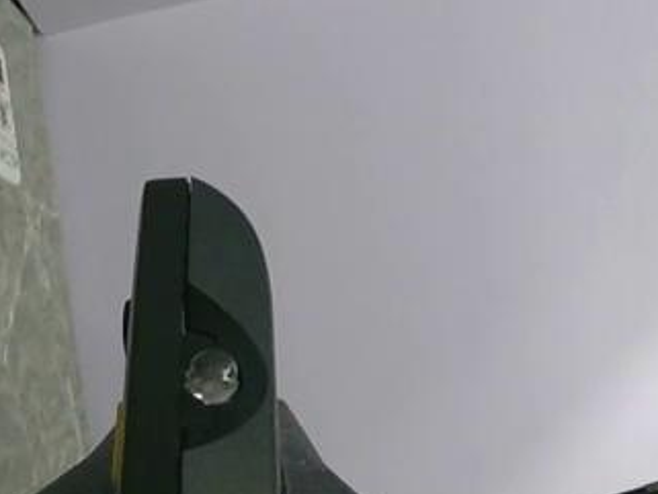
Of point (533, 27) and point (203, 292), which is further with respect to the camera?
point (533, 27)

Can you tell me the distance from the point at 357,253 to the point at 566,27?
0.334 meters

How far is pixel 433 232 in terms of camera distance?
875mm

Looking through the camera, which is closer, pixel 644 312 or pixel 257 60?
pixel 644 312

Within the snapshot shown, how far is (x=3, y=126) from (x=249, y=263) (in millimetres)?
672

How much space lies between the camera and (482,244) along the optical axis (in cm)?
87.2

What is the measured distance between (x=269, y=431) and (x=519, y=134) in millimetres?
865

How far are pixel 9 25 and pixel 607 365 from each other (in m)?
0.707

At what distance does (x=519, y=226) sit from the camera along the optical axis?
2.873 feet

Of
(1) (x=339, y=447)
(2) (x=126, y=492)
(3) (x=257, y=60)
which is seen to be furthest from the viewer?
(3) (x=257, y=60)

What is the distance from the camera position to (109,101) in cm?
90.7

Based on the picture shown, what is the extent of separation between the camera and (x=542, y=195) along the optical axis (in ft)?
2.894

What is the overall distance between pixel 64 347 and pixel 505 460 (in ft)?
1.524

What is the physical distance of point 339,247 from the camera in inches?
34.38

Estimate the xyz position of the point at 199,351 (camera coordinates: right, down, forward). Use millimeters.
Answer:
(-11, 9, 69)

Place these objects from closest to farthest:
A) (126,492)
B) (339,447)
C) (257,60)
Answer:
(126,492) → (339,447) → (257,60)

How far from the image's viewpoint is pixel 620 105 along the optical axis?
0.899 m

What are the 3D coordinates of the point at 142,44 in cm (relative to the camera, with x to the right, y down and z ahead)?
(-21.4, -23.0, 92.1)

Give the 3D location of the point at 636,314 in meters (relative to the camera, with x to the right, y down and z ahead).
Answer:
(0.317, 0.072, 0.858)

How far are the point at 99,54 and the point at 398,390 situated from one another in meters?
0.506

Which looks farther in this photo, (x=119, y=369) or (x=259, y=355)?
(x=119, y=369)

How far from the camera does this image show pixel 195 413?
2.53 inches

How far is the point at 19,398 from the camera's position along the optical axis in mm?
643
